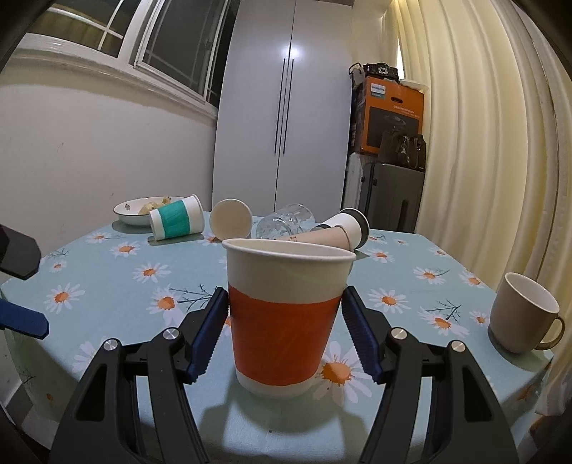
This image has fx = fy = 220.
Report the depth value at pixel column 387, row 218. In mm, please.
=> Roughly 1134 mm
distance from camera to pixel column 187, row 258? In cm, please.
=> Roughly 30.2 cm
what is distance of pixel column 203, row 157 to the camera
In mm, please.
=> Roughly 1451 mm
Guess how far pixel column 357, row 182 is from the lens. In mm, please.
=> Roughly 1402 mm
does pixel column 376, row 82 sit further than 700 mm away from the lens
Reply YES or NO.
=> YES
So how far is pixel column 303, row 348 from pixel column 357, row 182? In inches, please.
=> Roughly 57.3 in
